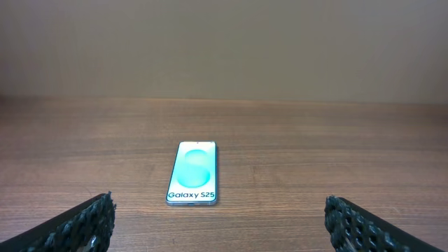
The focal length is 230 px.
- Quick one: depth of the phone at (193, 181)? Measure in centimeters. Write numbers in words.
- Thirty-four centimetres.
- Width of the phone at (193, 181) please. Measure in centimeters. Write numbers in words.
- Seven centimetres.
